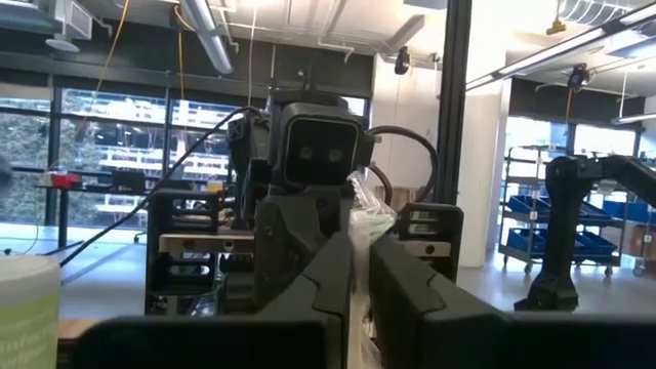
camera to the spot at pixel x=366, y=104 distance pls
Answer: Roughly 462.4 cm.
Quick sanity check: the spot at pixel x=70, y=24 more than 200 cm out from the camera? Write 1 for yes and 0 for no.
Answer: 1
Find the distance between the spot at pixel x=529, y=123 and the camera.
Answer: Approximately 477.4 cm.
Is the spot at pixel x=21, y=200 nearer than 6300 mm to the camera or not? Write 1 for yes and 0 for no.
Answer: 1
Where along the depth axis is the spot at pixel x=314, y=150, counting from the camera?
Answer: It's 20.8 cm away.
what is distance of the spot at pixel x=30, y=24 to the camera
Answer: Somewhere near 372.2 cm.
